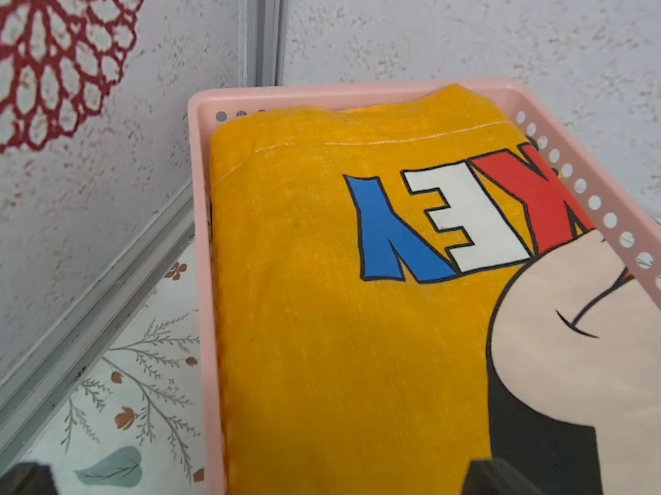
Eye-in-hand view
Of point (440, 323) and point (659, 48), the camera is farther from point (659, 48).
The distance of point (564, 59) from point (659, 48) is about 5.7 cm.
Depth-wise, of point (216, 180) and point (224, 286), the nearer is point (224, 286).
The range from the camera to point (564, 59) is 37.4 cm.
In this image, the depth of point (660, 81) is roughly 36.3 cm.
